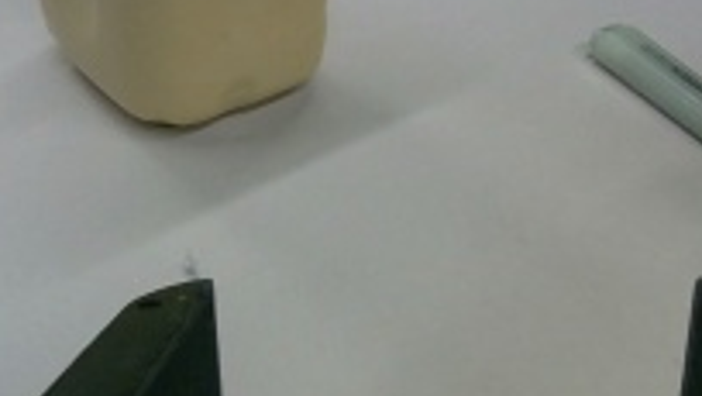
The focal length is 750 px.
1. If I'm looking through this camera, how far away is pixel x=631, y=342? A rough figure will do.
0.22 m
2. For pixel x=156, y=160 and pixel x=511, y=318, whose distance to the camera is larger?
pixel x=156, y=160
3. From where this photo was taken, how far away is pixel x=125, y=222? A rough figure will do.
0.24 m
4. Along the viewing direction, how far away is pixel x=335, y=187? A rough figure will do.
0.26 m
5. depth from camera for pixel x=221, y=284
A rough figure will do.
0.22 m
